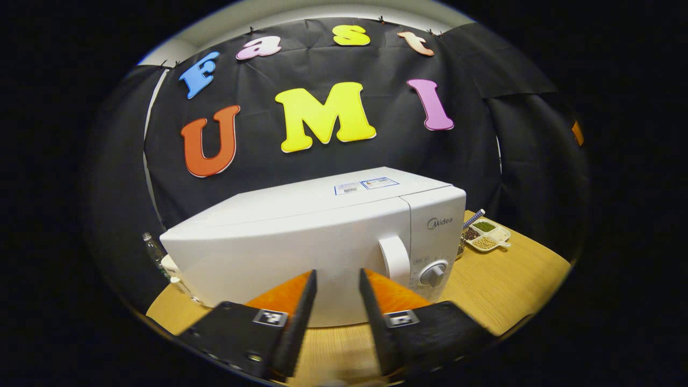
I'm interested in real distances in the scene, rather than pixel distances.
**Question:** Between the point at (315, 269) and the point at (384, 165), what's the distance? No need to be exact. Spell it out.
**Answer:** Twenty-one inches

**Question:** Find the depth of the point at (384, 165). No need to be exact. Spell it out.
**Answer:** Twenty-four inches

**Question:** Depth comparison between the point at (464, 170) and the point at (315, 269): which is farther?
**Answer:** The point at (464, 170)

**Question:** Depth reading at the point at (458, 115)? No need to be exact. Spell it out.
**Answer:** Twenty-two inches

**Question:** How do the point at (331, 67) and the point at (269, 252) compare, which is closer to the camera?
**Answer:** The point at (269, 252)

